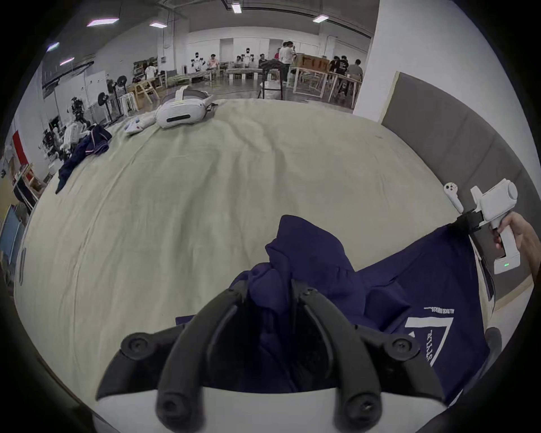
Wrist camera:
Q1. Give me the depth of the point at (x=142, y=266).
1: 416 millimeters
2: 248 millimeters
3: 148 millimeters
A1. 3

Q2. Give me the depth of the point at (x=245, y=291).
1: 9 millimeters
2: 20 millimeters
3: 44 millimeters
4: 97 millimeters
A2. 4

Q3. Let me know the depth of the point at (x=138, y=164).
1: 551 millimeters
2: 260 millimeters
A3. 2

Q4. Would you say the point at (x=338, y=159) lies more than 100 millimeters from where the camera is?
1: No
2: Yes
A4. 2

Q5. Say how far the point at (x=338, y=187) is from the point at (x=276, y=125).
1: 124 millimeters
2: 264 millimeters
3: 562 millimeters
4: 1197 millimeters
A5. 2

